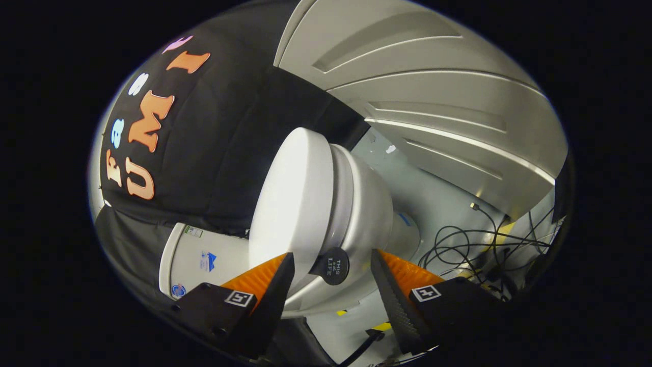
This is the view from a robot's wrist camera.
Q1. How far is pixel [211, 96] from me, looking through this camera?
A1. ~59.2 cm.

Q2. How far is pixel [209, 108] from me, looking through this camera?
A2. ~63.4 cm.

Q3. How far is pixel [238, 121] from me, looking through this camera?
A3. ~77.4 cm.

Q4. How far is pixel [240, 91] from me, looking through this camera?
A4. ~66.1 cm.

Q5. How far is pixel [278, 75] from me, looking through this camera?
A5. ~68.5 cm.

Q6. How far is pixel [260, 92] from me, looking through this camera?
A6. ~71.4 cm.

